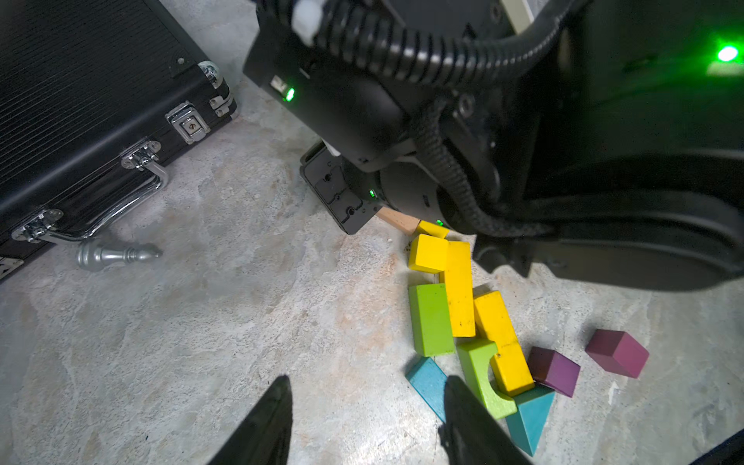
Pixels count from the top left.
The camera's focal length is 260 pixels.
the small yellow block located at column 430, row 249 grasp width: 3.5 cm
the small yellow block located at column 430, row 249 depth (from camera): 25.7 cm
